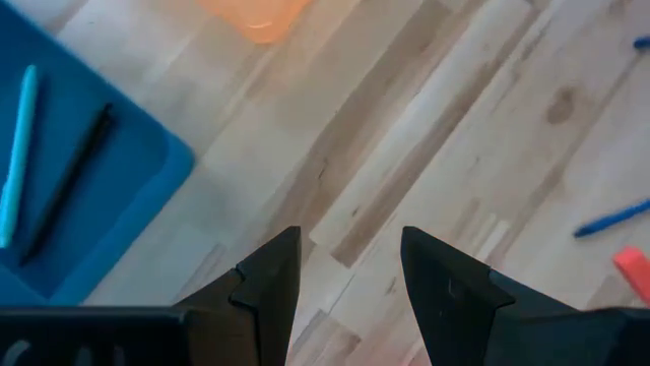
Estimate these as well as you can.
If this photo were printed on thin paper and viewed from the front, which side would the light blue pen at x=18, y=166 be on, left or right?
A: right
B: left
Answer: B
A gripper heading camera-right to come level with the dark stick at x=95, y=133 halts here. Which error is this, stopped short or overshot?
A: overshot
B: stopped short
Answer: A
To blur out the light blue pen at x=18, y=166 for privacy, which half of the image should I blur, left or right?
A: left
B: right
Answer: A
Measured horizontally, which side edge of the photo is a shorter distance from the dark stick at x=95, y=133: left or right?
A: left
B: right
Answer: A
